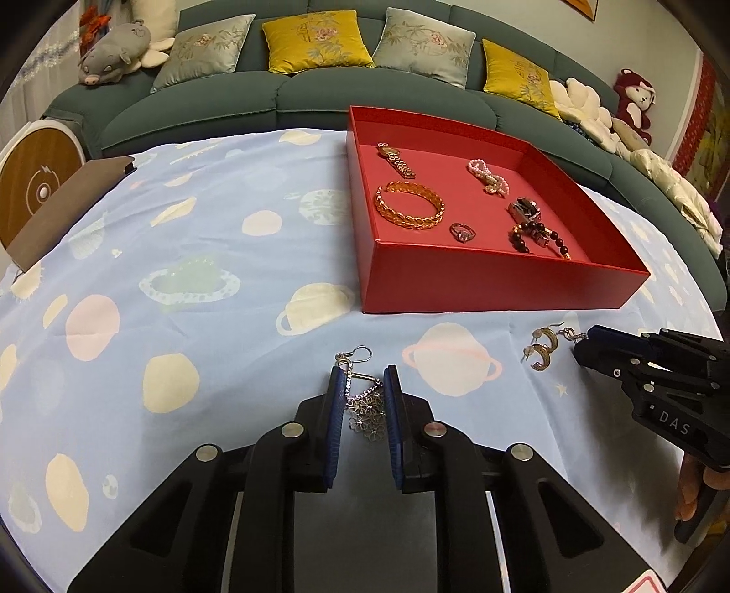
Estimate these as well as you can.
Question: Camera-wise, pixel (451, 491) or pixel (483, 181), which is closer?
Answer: Pixel (451, 491).

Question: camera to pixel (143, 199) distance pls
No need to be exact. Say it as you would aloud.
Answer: Nineteen centimetres.

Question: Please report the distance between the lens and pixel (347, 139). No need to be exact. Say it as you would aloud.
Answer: Twenty-seven centimetres.

